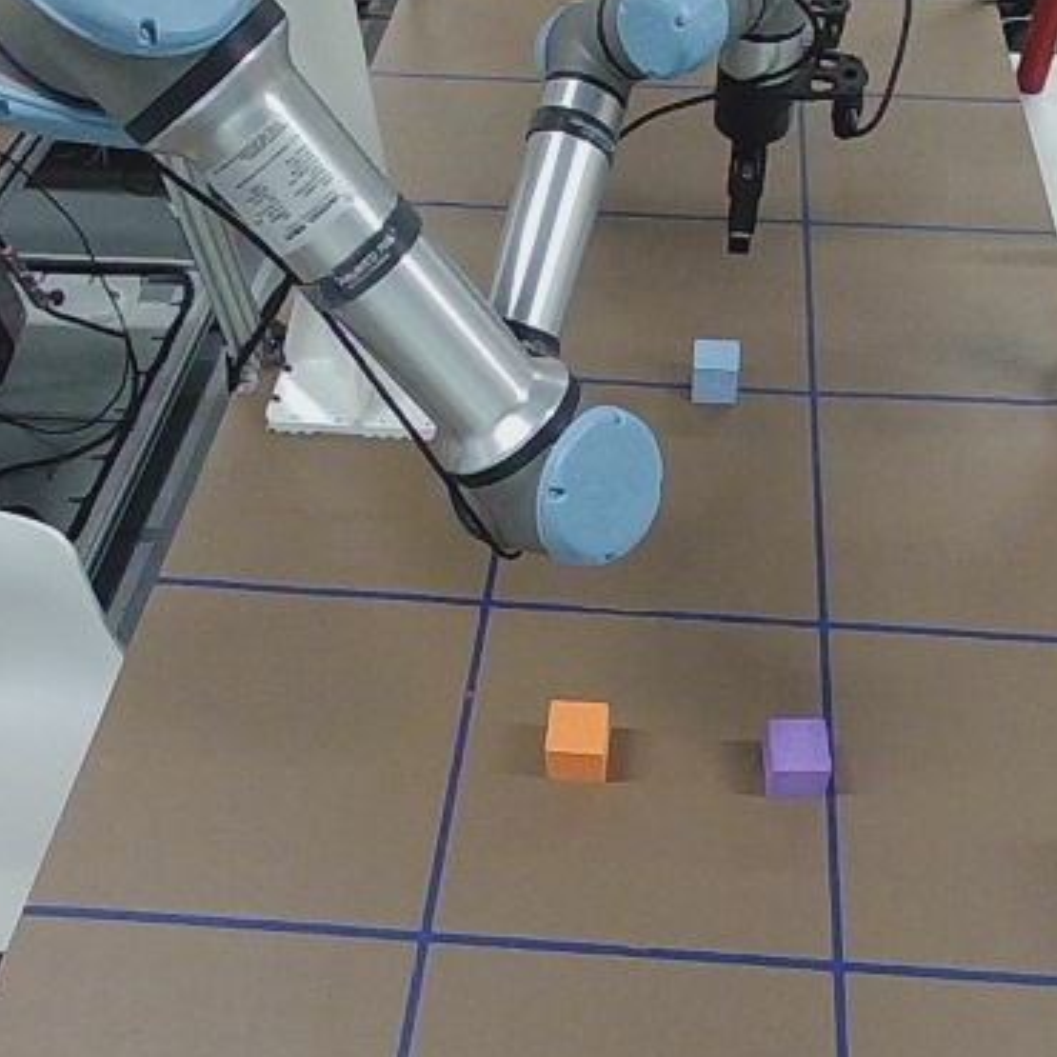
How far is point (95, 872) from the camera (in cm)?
105.6
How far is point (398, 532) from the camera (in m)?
1.308
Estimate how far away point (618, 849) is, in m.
1.066
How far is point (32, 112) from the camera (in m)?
0.639
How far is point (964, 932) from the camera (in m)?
1.023
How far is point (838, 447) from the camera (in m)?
1.398
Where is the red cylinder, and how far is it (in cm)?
(1049, 15), 201.4 cm
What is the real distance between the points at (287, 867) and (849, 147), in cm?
149.7
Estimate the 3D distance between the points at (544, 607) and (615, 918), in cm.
38.9
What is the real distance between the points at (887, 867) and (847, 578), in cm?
36.9
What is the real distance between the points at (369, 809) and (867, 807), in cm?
51.6
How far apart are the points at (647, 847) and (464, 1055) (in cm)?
26.3
